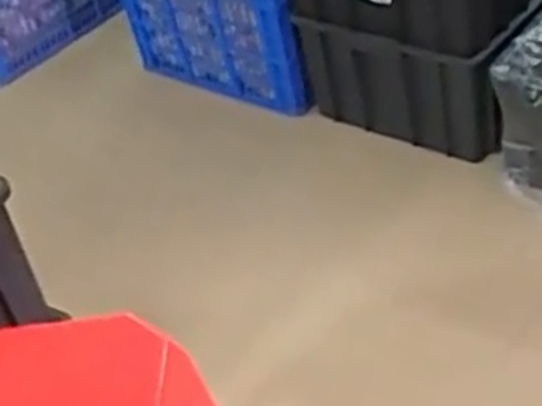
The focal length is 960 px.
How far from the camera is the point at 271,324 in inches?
64.00

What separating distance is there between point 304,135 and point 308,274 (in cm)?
27.7

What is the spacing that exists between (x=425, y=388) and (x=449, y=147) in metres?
0.400

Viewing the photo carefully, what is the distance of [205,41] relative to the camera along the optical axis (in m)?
1.780

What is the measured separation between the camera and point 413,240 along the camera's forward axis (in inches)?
59.16

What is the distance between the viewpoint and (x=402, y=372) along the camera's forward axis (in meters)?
1.434

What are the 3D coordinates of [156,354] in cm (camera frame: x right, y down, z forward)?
(-9.5, 12.7, 83.0)

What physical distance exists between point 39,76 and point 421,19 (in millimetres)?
862

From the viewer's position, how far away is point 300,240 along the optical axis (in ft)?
5.413

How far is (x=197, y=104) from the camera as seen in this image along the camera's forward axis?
73.36 inches

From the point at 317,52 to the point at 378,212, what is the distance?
29.5cm

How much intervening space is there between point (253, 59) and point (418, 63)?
36.9 cm

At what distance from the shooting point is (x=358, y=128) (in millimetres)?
1667

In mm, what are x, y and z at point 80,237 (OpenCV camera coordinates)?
(-345, 63, 1831)

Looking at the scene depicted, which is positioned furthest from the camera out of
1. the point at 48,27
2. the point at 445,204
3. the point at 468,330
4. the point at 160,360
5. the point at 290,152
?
the point at 48,27

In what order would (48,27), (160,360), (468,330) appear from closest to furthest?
(160,360) → (468,330) → (48,27)

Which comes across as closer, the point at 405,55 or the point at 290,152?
the point at 405,55

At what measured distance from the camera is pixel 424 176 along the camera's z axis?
156.9 cm

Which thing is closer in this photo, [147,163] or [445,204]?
[445,204]

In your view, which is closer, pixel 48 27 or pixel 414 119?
pixel 414 119

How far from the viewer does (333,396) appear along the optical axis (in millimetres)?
1505

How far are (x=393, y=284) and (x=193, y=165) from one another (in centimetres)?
50.7

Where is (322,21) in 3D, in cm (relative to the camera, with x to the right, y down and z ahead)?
(8.5, -29.5, 157.3)
